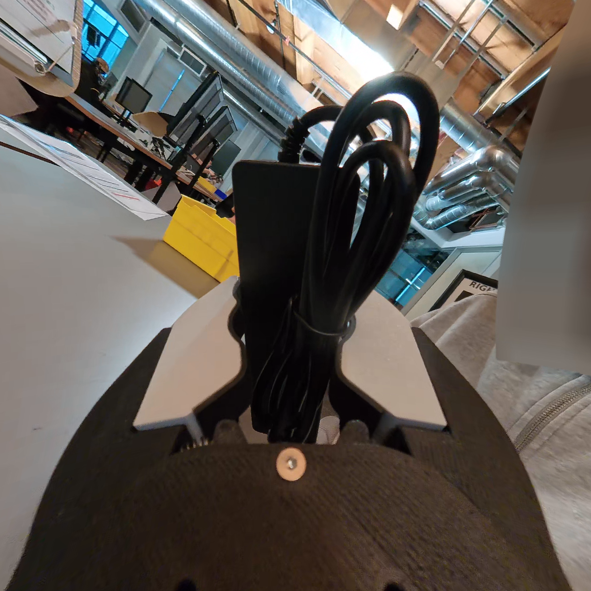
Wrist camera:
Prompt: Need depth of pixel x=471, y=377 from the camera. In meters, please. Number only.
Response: 0.30

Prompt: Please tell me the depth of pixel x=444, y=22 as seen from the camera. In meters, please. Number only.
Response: 2.34

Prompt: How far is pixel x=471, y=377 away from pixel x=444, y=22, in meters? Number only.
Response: 3.57

